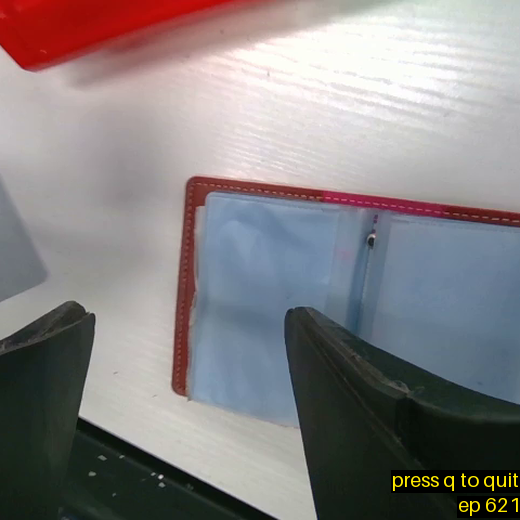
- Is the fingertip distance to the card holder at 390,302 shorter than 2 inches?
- nope
